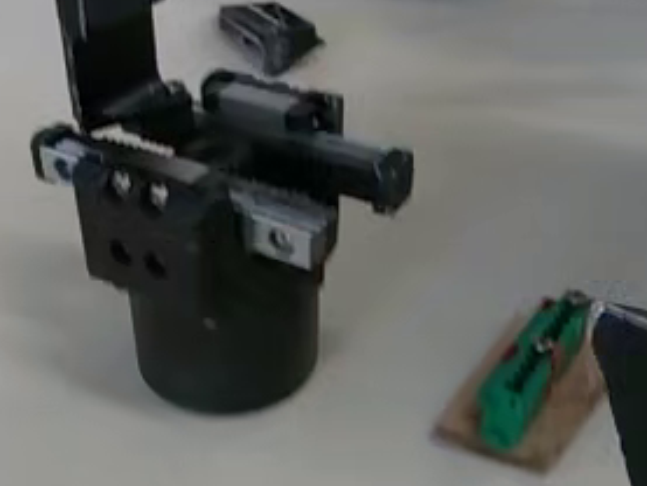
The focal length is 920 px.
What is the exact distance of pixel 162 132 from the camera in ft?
0.704

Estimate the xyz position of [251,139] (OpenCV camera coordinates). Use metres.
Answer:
(-0.017, -0.024, 0.213)

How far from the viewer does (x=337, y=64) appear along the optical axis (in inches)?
15.53

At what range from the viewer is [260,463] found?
0.211 meters

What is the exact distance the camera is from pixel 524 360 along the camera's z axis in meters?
0.217

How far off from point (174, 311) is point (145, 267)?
1.2 cm

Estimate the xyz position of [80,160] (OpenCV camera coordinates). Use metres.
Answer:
(-0.053, -0.018, 0.198)

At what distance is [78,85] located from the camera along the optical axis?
19.9 cm

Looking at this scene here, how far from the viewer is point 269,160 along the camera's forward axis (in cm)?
21.2

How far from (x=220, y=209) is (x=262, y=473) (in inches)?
2.57

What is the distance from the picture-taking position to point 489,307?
0.853 ft

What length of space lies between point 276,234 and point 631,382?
10.0 cm

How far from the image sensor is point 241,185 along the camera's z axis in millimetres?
191

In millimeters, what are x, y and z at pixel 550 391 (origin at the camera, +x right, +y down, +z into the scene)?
(52, 35, 222)

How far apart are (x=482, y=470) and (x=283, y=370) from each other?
0.165 feet

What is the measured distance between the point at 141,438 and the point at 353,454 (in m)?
0.051

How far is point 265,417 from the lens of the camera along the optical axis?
0.733 feet

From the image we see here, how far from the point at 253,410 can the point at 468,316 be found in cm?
6.8
